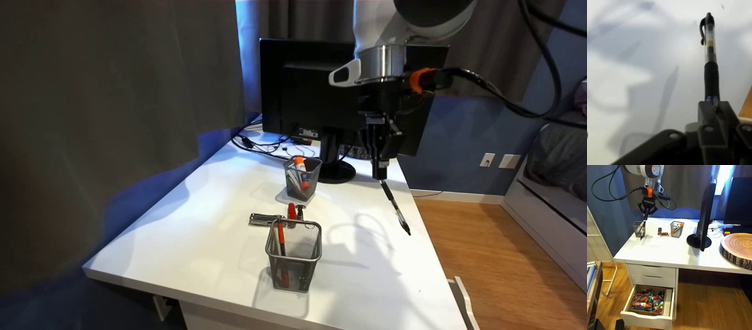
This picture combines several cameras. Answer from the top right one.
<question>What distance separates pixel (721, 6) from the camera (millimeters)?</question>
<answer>Roughly 370 mm</answer>
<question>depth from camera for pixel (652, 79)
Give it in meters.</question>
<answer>Roughly 0.365 m</answer>
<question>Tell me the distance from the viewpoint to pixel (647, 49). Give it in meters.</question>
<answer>Roughly 0.353 m</answer>
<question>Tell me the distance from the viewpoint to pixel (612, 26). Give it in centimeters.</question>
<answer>Roughly 33.0 cm</answer>
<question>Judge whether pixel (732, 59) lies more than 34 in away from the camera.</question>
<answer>No</answer>
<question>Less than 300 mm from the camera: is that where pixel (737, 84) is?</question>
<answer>No</answer>
